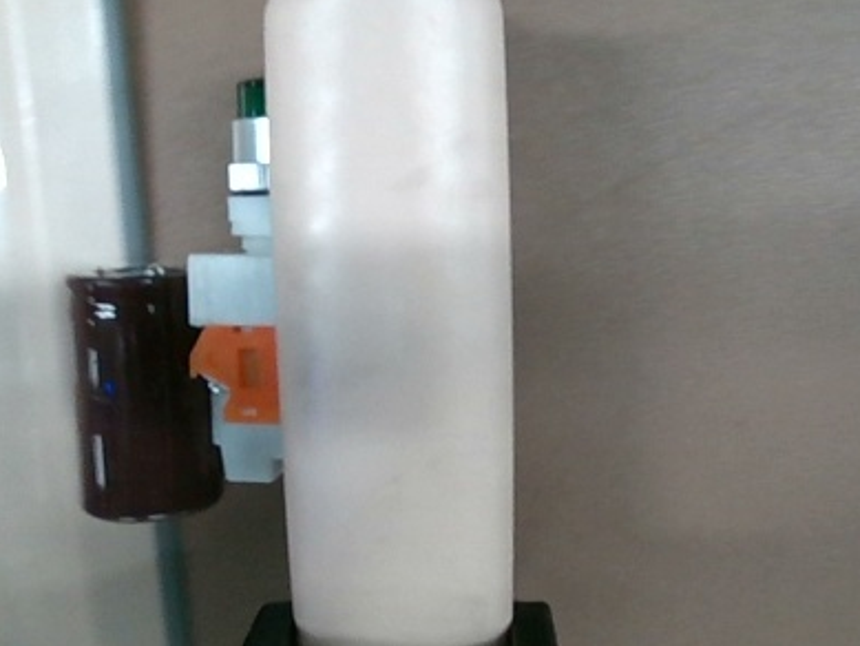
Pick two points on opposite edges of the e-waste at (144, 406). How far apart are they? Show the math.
Actual size ≈ 5.2 cm
Endpoints: (127, 271), (158, 517)
Size in the image = √((158 − 127)² + (517 − 271)²) = 248 px
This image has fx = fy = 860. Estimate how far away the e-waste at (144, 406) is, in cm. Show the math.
Depth = focal length × actual size / size in the image = 860 × 5.2 / 248 = 18.0 cm
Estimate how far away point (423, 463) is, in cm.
13.1
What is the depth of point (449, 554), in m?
0.135
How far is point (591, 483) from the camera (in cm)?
19.6
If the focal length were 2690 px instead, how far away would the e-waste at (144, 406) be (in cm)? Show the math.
Depth = focal length × actual size / size in the image = 2690 × 5.2 / 248 = 56.4 cm
